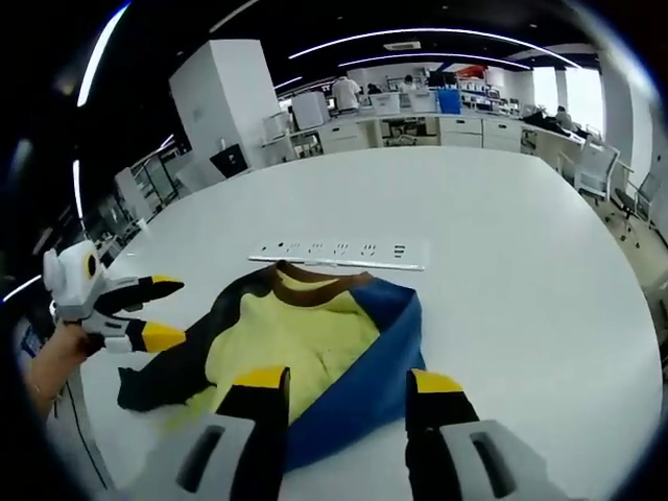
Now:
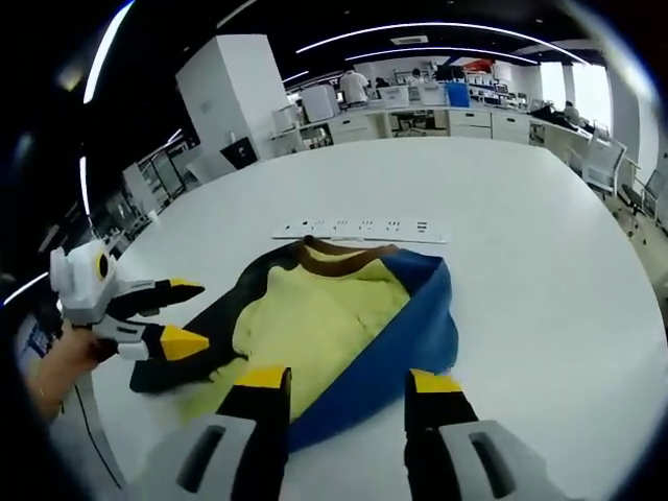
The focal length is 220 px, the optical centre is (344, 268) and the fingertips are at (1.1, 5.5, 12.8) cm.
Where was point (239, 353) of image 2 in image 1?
[211, 381]
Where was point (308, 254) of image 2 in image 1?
[280, 280]
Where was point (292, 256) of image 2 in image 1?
[265, 282]
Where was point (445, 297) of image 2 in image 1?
[416, 334]
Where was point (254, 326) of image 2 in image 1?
[226, 355]
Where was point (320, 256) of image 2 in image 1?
[292, 283]
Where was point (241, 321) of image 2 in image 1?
[214, 350]
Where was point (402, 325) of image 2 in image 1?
[370, 363]
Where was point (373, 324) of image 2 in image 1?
[335, 365]
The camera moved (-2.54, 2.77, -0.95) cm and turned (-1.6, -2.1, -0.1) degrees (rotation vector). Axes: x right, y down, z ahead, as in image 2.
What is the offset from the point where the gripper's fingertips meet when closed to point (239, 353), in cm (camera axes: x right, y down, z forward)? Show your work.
In image 1: (211, 381)
Lens distortion: too large to triangulate
Depth ≈ 19.9 cm
Right of the camera ≈ -11.0 cm
Down from the camera ≈ 8.9 cm
From the fingertips = (right, down, depth) - fingertips = (-11.0, 8.9, 19.9) - (1.1, 5.5, 12.8) = (-12.1, 3.4, 7.1) cm
Between the fingers? no
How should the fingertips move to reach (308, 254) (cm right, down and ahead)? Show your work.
In image 1: (280, 280)
Lens distortion: small
Without the rotation = (280, 280) rotated by (1.6, 2.1, 0.1) degrees = (289, 274)
Shift in y = 274 - 254 = 20 px
Pixels from centre = 274 - 268 = 6 px
Depth = (focal length × move down - pixels from centre × move ahead) / shift = (220 × 2.77 - 6 × (-0.95)) / 20 = (609.4 - (-5.7)) / 20 = 615.1 / 20 = 30.8 cm
Right of the camera ≈ -5.2 cm
Down from the camera ≈ -2.0 cm
From the fingertips = (right, down, depth) - fingertips = (-5.2, -2.0, 30.8) - (1.1, 5.5, 12.8) = (-6.3, -7.5, 18.0) cm
Between the fingers? no
